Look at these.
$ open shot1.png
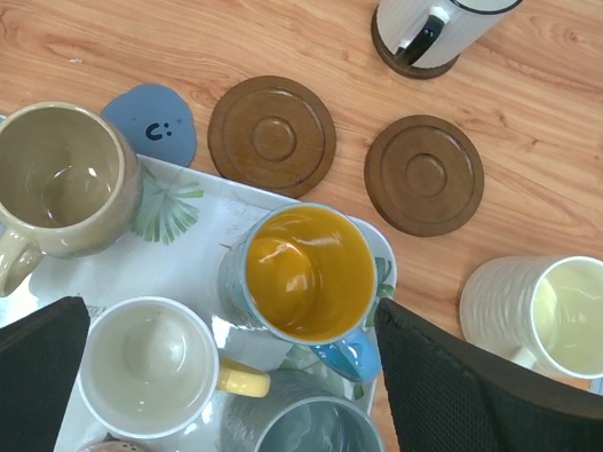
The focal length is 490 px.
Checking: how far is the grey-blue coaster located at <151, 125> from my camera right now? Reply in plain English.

The grey-blue coaster located at <151, 125> appears at a camera distance of 15.8 in.

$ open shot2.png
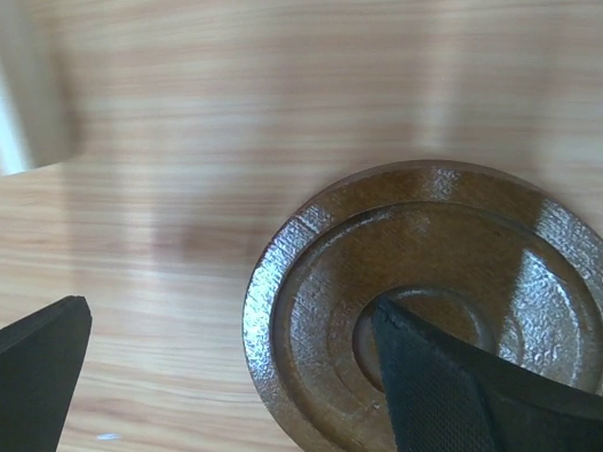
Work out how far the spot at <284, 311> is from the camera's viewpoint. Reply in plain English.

In this image, the depth of the spot at <284, 311> is roughly 5.9 in.

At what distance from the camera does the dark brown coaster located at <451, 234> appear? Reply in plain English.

The z-distance from the camera to the dark brown coaster located at <451, 234> is 5.4 in.

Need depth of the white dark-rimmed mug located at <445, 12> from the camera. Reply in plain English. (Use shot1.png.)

The white dark-rimmed mug located at <445, 12> lies at roughly 15.0 in from the camera.

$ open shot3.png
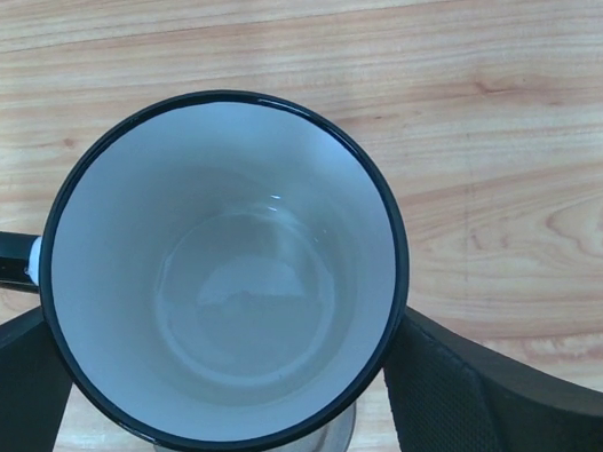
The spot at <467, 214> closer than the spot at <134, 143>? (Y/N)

N.

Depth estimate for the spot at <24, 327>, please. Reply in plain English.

Seen from the camera, the spot at <24, 327> lies at a depth of 4.2 in.

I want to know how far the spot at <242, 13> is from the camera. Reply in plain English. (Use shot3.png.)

Seen from the camera, the spot at <242, 13> lies at a depth of 8.8 in.

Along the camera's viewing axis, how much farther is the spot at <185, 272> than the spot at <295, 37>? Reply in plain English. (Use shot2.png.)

Compared with the spot at <295, 37>, the spot at <185, 272> is farther from the lens by 1.1 in.

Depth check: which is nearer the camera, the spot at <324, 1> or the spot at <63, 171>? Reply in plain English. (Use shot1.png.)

Measured from the camera, the closer of the spot at <324, 1> and the spot at <63, 171> is the spot at <63, 171>.

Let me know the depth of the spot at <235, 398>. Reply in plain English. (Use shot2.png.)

The distance from the camera to the spot at <235, 398> is 7.0 in.

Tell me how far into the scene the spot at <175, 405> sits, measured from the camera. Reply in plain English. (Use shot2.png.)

The depth of the spot at <175, 405> is 7.3 in.

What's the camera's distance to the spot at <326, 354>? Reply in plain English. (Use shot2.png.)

The estimated depth of the spot at <326, 354> from the camera is 6.0 in.

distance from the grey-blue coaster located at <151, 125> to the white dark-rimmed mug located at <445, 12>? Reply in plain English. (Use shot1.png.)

Going straight from the grey-blue coaster located at <151, 125> to the white dark-rimmed mug located at <445, 12> covers 9.6 in.

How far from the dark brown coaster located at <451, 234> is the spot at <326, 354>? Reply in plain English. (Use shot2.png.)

The distance of the spot at <326, 354> from the dark brown coaster located at <451, 234> is about 2.0 in.

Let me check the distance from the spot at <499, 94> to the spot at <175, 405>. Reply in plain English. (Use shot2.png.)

The spot at <499, 94> and the spot at <175, 405> sit about 6.0 in from each other.

